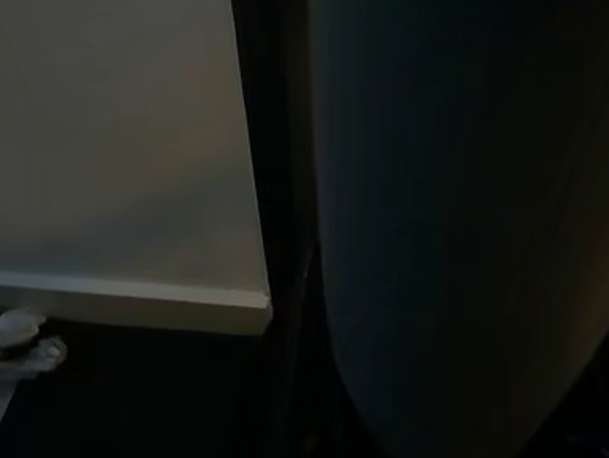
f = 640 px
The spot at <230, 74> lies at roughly 484mm from the camera.
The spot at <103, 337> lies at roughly 835mm from the camera.
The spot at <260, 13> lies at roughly 428mm from the camera.
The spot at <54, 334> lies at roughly 838mm from the camera.
